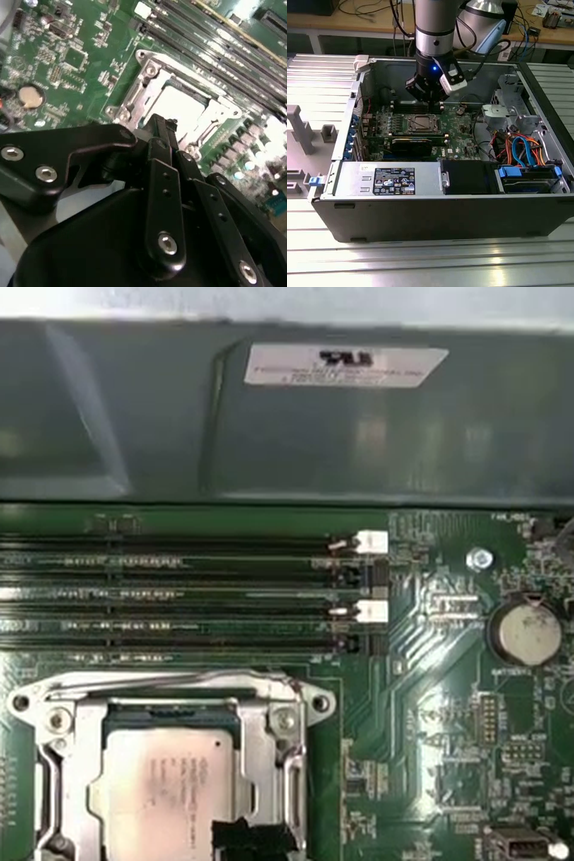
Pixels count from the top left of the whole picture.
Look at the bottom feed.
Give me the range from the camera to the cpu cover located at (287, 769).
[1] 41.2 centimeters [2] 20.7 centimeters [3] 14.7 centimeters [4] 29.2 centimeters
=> [2] 20.7 centimeters
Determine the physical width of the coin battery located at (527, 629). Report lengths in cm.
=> 2.3 centimeters.
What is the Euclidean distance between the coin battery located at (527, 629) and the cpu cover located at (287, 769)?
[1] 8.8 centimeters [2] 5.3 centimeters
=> [1] 8.8 centimeters
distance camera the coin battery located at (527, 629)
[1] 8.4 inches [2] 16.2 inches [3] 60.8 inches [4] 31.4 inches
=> [1] 8.4 inches
